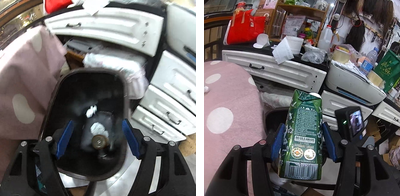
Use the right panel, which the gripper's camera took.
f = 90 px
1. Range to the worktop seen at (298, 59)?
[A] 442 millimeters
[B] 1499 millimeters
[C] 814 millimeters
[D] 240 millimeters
A
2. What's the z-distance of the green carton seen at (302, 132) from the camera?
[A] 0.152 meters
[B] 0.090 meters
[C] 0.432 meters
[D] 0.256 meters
B
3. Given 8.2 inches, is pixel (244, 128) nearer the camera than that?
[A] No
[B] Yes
B
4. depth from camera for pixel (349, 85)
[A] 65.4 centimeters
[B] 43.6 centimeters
B
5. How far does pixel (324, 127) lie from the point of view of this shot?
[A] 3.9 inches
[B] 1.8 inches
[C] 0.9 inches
A
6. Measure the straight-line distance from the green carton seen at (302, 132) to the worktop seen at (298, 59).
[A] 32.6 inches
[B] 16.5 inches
B
